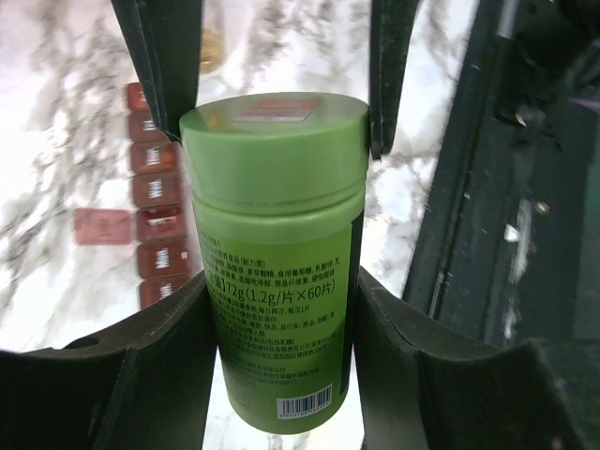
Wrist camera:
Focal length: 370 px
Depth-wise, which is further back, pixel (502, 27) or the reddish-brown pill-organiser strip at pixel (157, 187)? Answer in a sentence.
Pixel (502, 27) is deeper.
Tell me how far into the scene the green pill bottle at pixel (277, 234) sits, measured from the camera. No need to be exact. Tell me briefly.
Depth: 0.09 meters.
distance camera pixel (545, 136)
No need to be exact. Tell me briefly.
Looks like 0.38 meters.
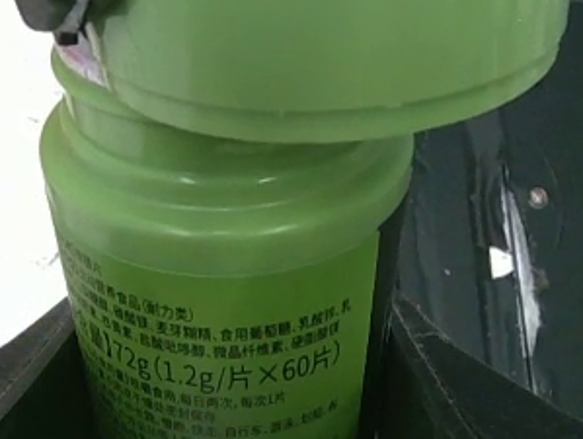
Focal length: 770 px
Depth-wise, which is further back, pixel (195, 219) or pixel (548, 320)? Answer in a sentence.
Pixel (548, 320) is deeper.
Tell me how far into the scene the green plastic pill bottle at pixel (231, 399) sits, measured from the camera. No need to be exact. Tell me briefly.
Depth: 0.10 meters.
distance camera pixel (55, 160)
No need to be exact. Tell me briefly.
Looks like 0.09 meters.
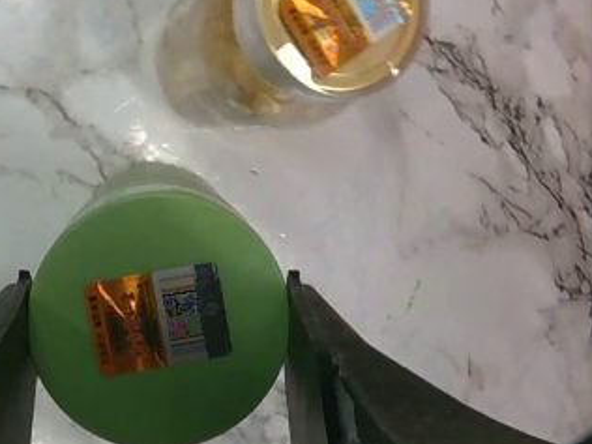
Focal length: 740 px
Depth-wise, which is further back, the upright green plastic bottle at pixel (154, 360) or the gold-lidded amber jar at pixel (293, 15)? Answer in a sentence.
The gold-lidded amber jar is deeper.
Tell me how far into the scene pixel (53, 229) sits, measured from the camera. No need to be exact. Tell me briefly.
Depth: 0.23 meters.
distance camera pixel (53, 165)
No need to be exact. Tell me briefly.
Looks like 0.23 meters.
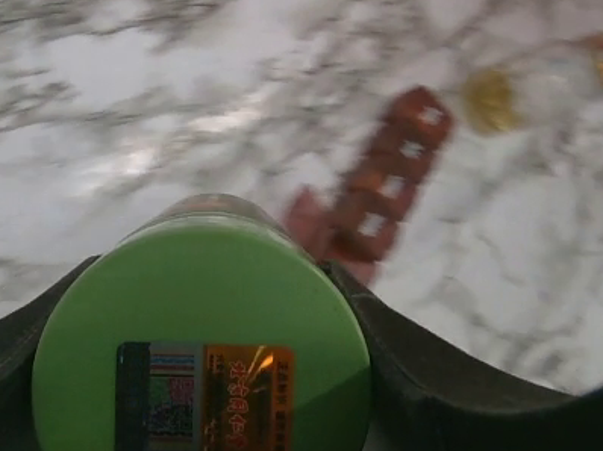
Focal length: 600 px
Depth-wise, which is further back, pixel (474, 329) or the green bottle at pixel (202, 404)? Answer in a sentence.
Pixel (474, 329) is deeper.
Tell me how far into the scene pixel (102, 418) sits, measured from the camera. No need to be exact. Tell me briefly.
Depth: 0.08 meters.
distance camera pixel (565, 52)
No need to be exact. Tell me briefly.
Looks like 0.36 meters.
